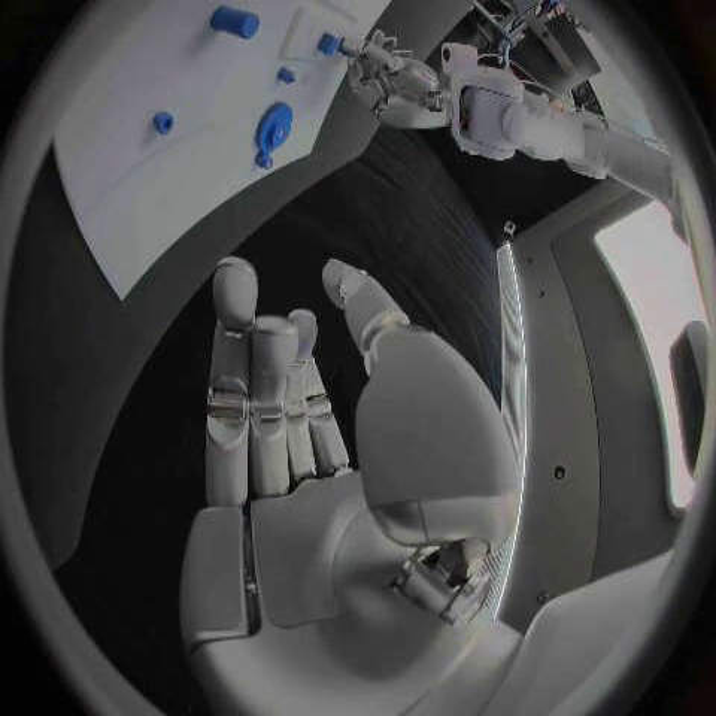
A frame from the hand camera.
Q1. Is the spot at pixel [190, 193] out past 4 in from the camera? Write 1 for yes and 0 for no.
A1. 1

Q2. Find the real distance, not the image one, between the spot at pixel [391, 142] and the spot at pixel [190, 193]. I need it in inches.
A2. I get 84.4 in.

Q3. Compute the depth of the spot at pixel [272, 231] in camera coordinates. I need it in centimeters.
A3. Roughly 75.1 cm from the viewpoint.

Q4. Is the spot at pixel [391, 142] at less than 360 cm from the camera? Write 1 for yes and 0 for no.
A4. 1

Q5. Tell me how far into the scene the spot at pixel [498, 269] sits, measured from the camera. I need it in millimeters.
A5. Estimated at 2213 mm.

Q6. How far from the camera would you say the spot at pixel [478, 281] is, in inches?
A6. Maybe 68.0 in.

